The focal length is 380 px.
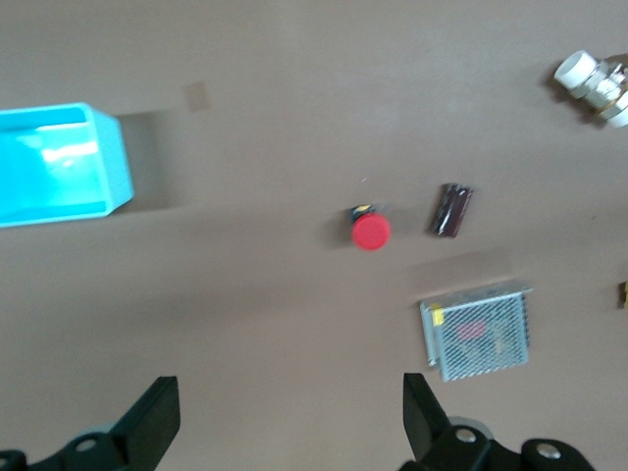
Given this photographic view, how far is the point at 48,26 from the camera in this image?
1.325 feet

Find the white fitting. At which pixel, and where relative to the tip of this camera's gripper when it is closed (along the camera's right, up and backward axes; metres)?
[591, 84], offset (0.311, 0.232, -0.249)

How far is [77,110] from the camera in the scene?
37.0cm

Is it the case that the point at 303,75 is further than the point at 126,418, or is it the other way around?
the point at 303,75

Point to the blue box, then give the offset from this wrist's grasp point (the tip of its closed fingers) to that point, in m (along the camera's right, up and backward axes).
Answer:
(59, 161), offset (-0.288, 0.153, -0.271)

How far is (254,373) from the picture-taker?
1.674ft

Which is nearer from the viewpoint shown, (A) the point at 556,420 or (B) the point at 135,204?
(B) the point at 135,204

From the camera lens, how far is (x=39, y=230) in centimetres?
45.5

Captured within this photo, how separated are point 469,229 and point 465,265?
0.047 meters

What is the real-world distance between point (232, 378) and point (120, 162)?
1.004 feet

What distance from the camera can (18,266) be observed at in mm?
464

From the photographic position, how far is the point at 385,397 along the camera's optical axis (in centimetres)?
52.7

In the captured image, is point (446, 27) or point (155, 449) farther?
point (446, 27)

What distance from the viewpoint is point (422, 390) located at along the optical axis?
0.132 metres

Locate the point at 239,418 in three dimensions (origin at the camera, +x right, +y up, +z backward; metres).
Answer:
(-0.107, -0.249, -0.526)

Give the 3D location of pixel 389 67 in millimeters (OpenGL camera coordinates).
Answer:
(81, 194, -425)

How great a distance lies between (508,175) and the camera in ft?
1.505

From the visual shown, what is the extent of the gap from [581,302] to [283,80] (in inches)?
18.77

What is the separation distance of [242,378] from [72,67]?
1.391ft
